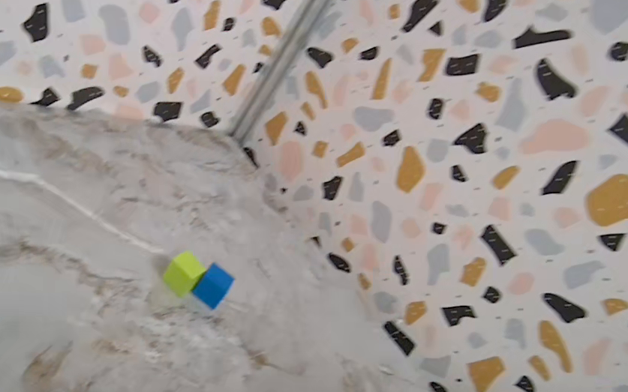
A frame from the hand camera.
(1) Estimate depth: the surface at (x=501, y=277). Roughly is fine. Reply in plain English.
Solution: Estimated at 29 inches.
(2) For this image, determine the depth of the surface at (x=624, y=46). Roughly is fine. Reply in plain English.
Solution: Close to 27 inches.
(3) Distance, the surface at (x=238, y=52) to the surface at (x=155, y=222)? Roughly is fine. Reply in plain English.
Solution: Just about 14 inches.
